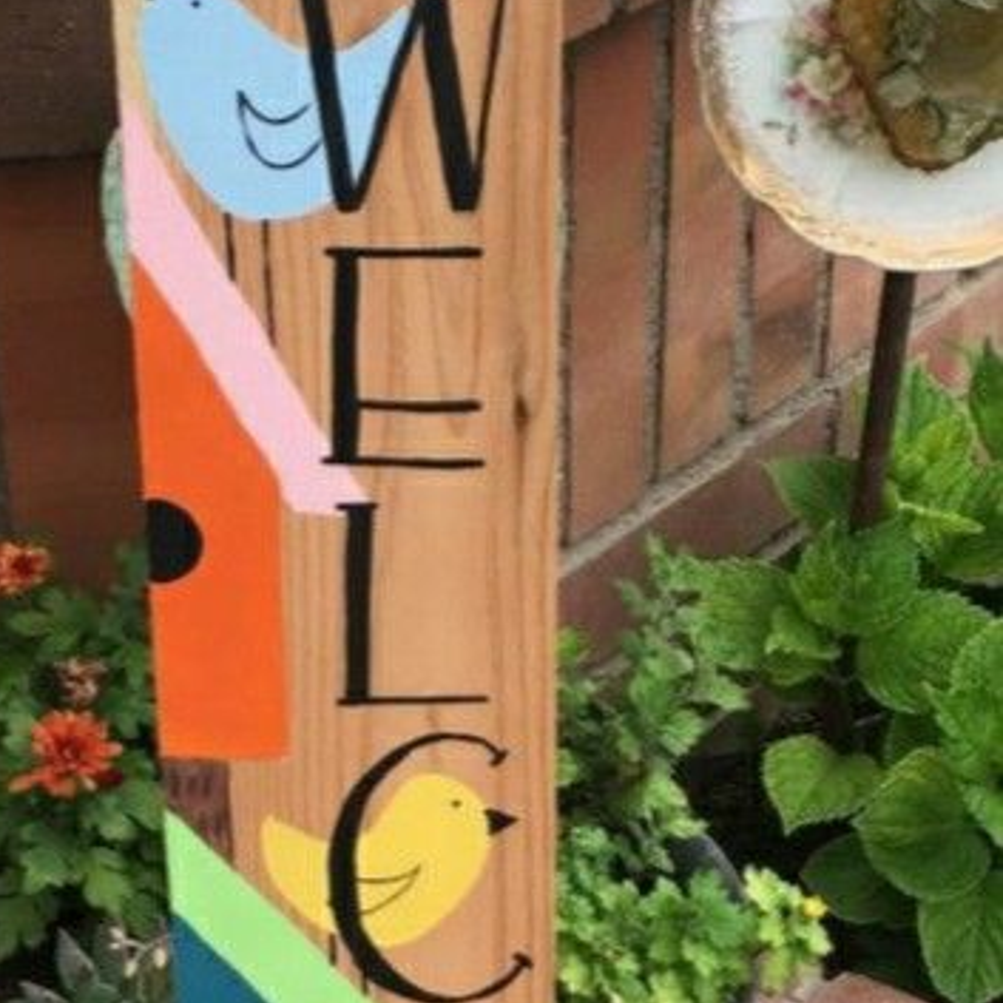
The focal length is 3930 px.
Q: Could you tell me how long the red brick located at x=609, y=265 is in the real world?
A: 0.7 ft.
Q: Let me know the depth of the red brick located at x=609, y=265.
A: 5.4 ft.
